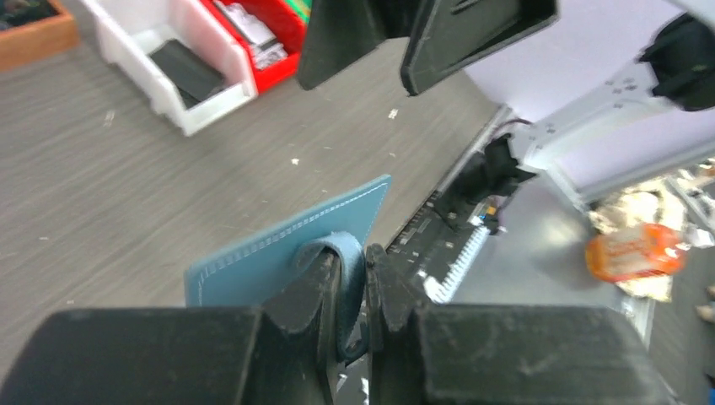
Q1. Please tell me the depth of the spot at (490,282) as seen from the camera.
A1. 65.2 cm

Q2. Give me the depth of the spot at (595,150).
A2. 81.4 cm

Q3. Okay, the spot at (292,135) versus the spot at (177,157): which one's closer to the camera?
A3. the spot at (177,157)

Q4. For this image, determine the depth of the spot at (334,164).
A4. 58.2 cm

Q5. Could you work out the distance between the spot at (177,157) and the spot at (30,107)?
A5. 15.9 cm

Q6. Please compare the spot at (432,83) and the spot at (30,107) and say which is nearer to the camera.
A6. the spot at (432,83)

